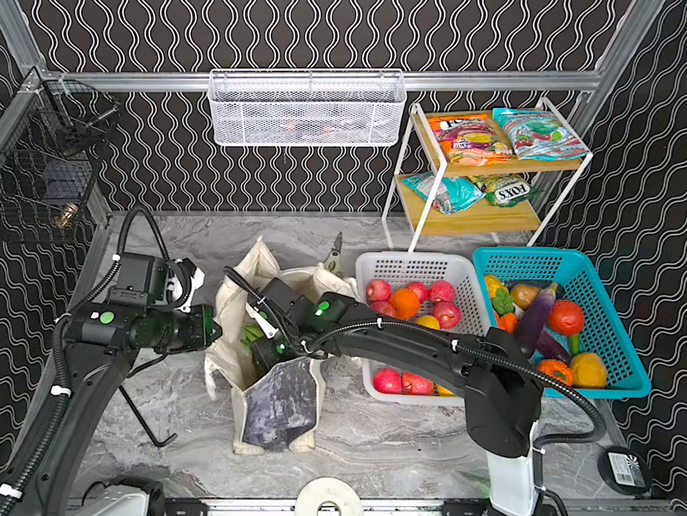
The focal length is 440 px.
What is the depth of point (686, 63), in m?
0.753
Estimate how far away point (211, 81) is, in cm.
91.6
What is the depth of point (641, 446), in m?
0.850
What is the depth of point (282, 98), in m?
0.605
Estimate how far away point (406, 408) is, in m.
0.890
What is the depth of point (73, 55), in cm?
92.2
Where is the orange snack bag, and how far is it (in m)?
(472, 139), 0.844 m
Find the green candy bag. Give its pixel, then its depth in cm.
(506, 190), 102.1 cm
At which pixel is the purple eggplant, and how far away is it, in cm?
(535, 318), 95.9 cm
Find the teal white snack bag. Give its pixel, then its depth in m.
(454, 193), 1.016 m
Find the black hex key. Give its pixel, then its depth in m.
(173, 435), 0.858 m
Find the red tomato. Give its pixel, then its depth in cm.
(567, 318), 94.5 cm
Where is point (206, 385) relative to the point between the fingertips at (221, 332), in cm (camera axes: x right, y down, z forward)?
-1.8, 7.9, -4.4
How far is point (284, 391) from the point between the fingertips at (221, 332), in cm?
14.5
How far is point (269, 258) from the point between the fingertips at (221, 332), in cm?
15.9
